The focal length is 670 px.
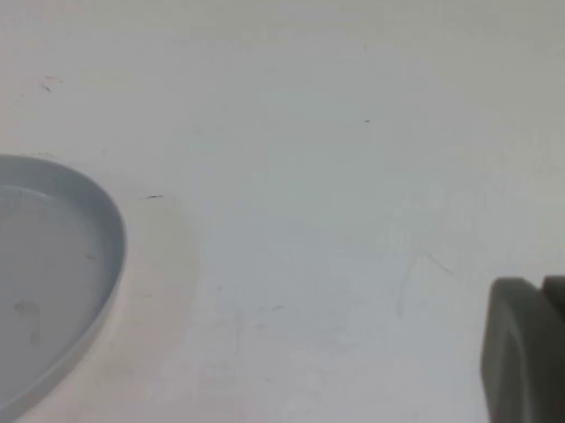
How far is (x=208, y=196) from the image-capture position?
37.7 centimetres

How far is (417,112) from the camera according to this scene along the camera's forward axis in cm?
43.9

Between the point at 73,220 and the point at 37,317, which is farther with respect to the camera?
the point at 73,220

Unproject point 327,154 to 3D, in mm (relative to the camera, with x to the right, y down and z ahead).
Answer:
(27, -35, 405)

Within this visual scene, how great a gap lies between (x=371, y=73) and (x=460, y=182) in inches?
5.18

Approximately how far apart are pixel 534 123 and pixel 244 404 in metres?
0.268

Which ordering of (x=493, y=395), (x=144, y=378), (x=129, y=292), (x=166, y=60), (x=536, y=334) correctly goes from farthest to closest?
1. (x=166, y=60)
2. (x=129, y=292)
3. (x=144, y=378)
4. (x=493, y=395)
5. (x=536, y=334)

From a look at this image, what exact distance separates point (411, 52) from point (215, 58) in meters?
0.146

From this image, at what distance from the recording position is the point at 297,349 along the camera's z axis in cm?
29.5

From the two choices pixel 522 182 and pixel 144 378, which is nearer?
pixel 144 378

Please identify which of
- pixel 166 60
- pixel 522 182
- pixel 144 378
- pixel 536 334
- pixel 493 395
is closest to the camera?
pixel 536 334

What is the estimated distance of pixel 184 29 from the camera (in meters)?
0.538

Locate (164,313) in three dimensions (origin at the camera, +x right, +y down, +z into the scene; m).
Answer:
(-0.055, 0.047, 0.312)

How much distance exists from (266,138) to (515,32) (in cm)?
23.6

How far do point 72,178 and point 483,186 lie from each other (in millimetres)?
228

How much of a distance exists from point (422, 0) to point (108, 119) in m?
0.293

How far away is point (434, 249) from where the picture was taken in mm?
341

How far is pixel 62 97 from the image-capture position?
460 mm

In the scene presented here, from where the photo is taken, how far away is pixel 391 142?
16.27 inches

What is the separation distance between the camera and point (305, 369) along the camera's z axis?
287 mm

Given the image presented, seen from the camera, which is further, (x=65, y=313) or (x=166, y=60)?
(x=166, y=60)

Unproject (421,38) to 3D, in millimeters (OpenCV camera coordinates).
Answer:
(107, -134, 519)

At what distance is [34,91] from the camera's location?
1.534 ft
